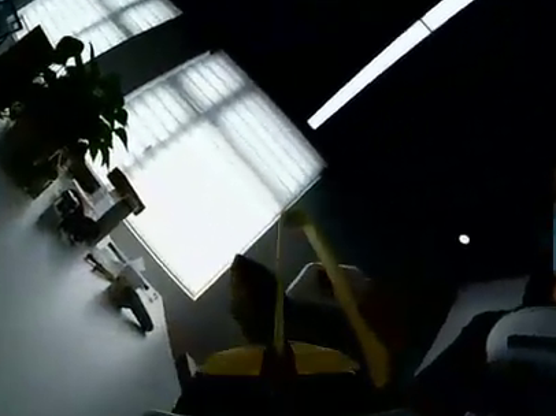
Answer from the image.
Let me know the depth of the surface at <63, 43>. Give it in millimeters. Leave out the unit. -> 492
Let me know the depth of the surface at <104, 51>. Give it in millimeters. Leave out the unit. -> 2137
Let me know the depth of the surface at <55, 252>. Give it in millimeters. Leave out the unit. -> 422
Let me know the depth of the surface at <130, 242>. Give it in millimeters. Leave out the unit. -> 2011
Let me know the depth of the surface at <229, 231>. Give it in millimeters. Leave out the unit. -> 2381
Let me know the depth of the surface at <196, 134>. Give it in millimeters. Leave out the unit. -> 2401
